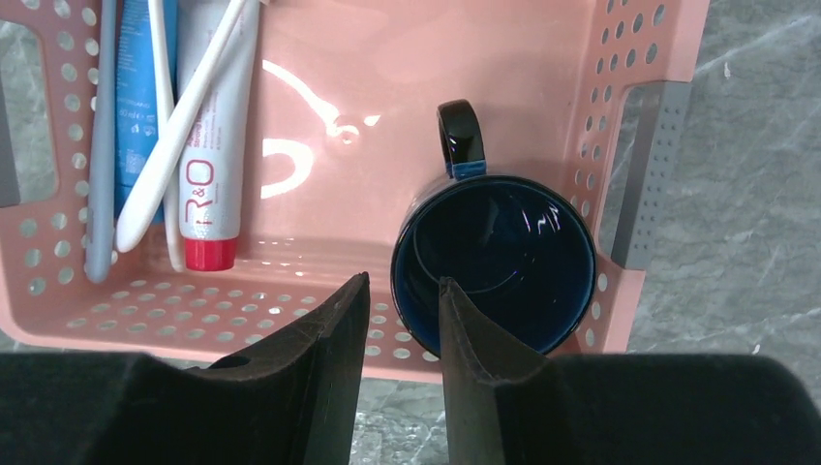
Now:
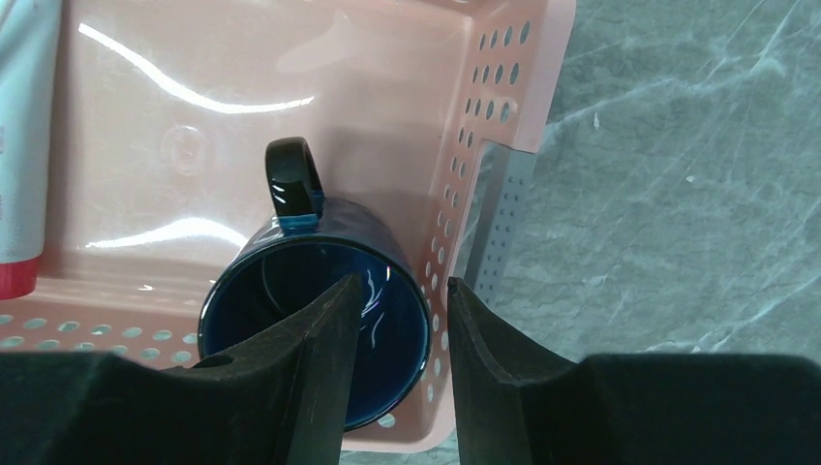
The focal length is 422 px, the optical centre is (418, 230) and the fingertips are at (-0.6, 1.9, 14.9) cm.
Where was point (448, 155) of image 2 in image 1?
[581, 118]
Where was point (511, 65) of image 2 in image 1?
[654, 8]
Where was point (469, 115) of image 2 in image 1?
[602, 73]
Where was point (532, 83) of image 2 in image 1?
[682, 16]
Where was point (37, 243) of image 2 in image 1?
[237, 225]
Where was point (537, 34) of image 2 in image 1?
out of view
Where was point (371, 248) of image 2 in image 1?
[541, 184]
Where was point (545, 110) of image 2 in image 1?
[698, 40]
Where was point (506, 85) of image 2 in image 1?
[650, 28]
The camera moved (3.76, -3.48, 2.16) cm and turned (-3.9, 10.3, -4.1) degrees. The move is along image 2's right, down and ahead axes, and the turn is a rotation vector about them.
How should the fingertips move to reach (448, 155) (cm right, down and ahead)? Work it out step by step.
In image 1: (581, 118)
Lens distortion: small
With the camera's turn undone = (581, 118) rotated by (3.9, -10.3, 4.1) degrees = (509, 102)
Disparity in x = 509 - 448 = 61 px
Pixels from centre = 509 - 418 = 91 px
Depth = (focal length * move right - pixels from centre * move ahead) / disparity = (422 * 3.76 - 91 * 2.16) / 61 = (1586.72 - 196.56) / 61 = 1390.16 / 61 = 22.8 cm
Right of the camera = (x - centre x) * depth / focal length = (448 - 418) * 22.8 / 422 = 1.6 cm
Down from the camera = (y - centre y) * depth / focal length = (155 - 230) * 22.8 / 422 = -4.1 cm
Offset = (right, down, depth) - fingertips = (1.6, -4.1, 22.8) - (-0.6, 1.9, 14.9) = (2.2, -6.0, 7.9) cm
Is that point where the fingertips would close? no
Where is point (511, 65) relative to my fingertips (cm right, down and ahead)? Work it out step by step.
In image 1: (654, 8)
Lens distortion: small
With the camera's turn undone = (654, 8) rotated by (3.9, -10.3, 4.1) degrees = (584, 5)
Disparity in x = 584 - 511 = 73 px
Pixels from centre = 584 - 418 = 166 px
Depth = (focal length * move right - pixels from centre * move ahead) / disparity = (422 * 3.76 - 166 * 2.16) / 73 = (1586.72 - 358.56) / 73 = 1228.16 / 73 = 16.8 cm
Right of the camera = (x - centre x) * depth / focal length = (511 - 418) * 16.8 / 422 = 3.7 cm
Down from the camera = (y - centre y) * depth / focal length = (65 - 230) * 16.8 / 422 = -6.6 cm
Offset = (right, down, depth) - fingertips = (3.7, -6.6, 16.8) - (-0.6, 1.9, 14.9) = (4.3, -8.5, 1.9) cm
Is that point where the fingertips would close? no
